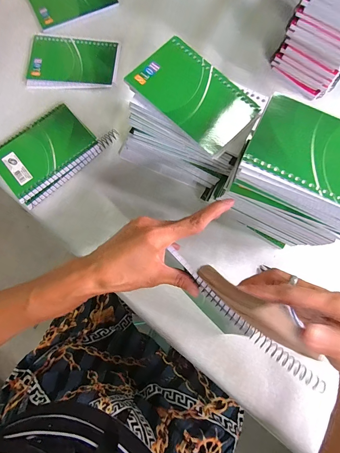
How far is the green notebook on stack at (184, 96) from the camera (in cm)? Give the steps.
Opposite edges: (146, 59), (238, 135)
Physical span ~ 12.9 cm
Apparent span = sqrt((238 - 146)**2 + (135 - 59)**2) = 119 px
Focal length ~ 270 px
Distance = focal length * physical span / apparent span = 270 * 12.9 / 119 = 29.3 cm
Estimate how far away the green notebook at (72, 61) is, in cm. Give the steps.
Opposite edges: (28, 59), (116, 68)
Physical span ~ 13.3 cm
Apparent span = sqrt((116 - 28)**2 + (68 - 59)**2) = 88 px
Distance = focal length * physical span / apparent span = 270 * 13.3 / 88 = 40.8 cm
